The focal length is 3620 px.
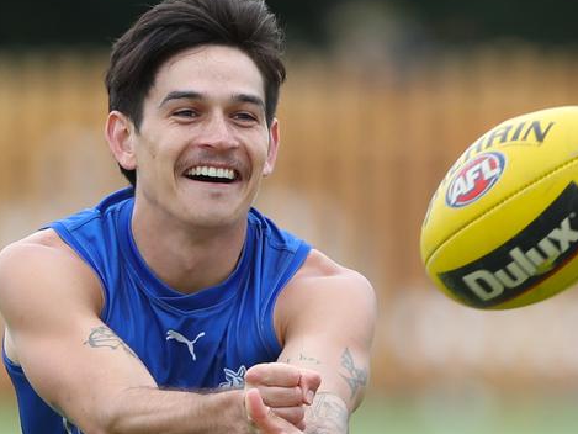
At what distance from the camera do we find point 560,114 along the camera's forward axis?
1337cm

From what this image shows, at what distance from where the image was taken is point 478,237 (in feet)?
42.4

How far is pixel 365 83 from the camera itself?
39866 millimetres

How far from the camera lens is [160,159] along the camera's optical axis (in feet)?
41.0

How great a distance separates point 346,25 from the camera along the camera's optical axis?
2647 inches

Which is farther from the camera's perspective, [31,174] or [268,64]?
[31,174]

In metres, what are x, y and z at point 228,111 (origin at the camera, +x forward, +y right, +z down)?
(12.39, -0.21, -0.36)

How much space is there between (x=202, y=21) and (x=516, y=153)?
128cm

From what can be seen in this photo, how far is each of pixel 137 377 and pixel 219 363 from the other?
1183mm

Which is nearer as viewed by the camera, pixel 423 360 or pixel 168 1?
pixel 168 1

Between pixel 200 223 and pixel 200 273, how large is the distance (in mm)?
427

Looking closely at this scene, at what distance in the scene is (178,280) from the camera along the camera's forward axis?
1286cm

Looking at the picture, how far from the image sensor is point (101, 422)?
36.8 ft

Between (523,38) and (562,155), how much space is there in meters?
49.8

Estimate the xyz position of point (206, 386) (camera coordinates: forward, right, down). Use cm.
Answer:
(1253, -29, 59)

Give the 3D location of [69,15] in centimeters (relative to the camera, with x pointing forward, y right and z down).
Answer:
(6337, -384, -353)

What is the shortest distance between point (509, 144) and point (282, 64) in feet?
2.87

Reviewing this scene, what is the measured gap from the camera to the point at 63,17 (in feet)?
208

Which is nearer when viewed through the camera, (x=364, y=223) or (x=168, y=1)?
(x=168, y=1)

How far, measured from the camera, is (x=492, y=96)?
38.1m

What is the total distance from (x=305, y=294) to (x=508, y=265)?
0.79 metres
